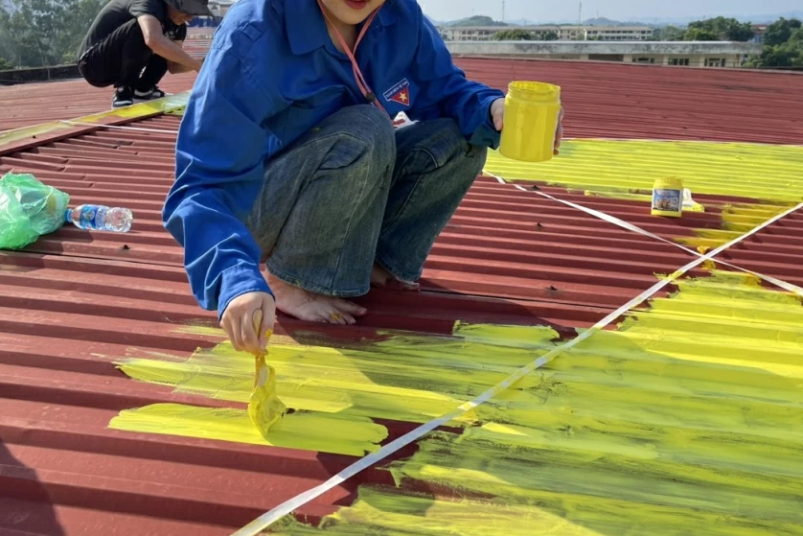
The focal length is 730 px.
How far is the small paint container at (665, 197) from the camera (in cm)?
323.8
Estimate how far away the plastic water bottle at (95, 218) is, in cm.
278.3
